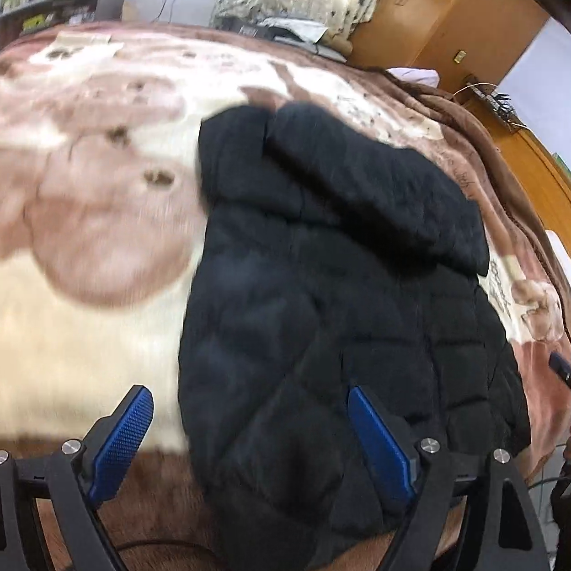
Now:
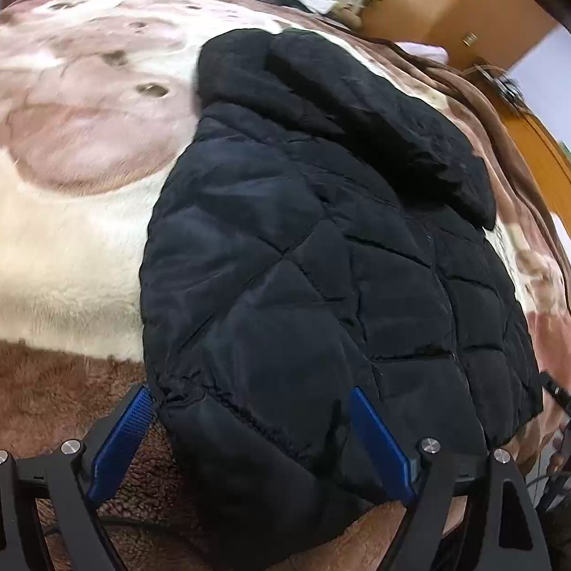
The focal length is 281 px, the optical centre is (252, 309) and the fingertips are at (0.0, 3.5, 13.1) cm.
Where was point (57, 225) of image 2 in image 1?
[97, 343]
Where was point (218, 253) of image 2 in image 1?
[236, 385]
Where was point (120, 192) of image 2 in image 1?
[147, 309]
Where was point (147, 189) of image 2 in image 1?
[170, 303]
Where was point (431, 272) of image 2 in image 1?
[415, 350]
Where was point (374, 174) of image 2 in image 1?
[368, 256]
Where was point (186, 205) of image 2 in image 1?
[207, 339]
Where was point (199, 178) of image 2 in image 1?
[215, 312]
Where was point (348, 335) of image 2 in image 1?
[337, 425]
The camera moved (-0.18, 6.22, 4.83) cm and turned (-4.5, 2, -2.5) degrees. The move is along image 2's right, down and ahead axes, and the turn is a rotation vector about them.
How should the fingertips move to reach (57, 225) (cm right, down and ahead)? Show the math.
In image 1: (97, 343)
Lens distortion: too large to triangulate
Estimated depth ~ 14.7 cm
Right of the camera ~ -12.9 cm
Down from the camera ~ -5.6 cm
From the fingertips = (right, down, depth) - fingertips = (-12.9, -5.6, 14.7) - (0.0, 3.5, 13.1) = (-12.9, -9.1, 1.6) cm
If I closed now, would that point be between the fingertips? no
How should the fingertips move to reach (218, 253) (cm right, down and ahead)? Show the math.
In image 1: (236, 385)
Lens distortion: small
With the camera's turn undone = (236, 385) rotated by (4.5, -2, 2.5) degrees = (224, 361)
Disparity in y = 361 - 253 = 108 px
Pixels from centre = 361 - 309 = 52 px
Depth = (focal length * move down - pixels from centre * move ahead) / disparity = (281 * 6.22 - 52 * 4.83) / 108 = (1747.82 - 251.16) / 108 = 1496.66 / 108 = 13.9 cm
Right of the camera = (x - centre x) * depth / focal length = (218 - 252) * 13.9 / 281 = -1.7 cm
Down from the camera = (y - centre y) * depth / focal length = (253 - 309) * 13.9 / 281 = -2.8 cm
From the fingertips = (right, down, depth) - fingertips = (-1.7, -2.8, 13.9) - (0.0, 3.5, 13.1) = (-1.7, -6.3, 0.8) cm
If I closed now, would that point be between the fingertips? no
